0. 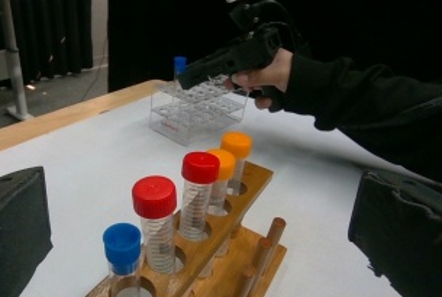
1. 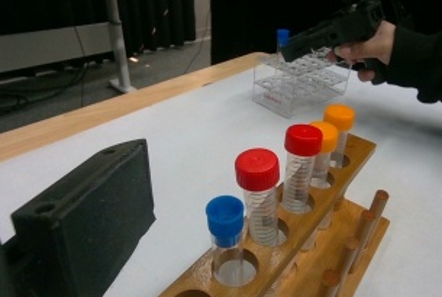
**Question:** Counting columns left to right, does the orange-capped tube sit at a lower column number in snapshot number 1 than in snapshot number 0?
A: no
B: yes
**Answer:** A

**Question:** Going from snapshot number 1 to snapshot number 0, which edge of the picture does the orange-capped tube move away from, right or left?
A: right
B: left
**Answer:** A

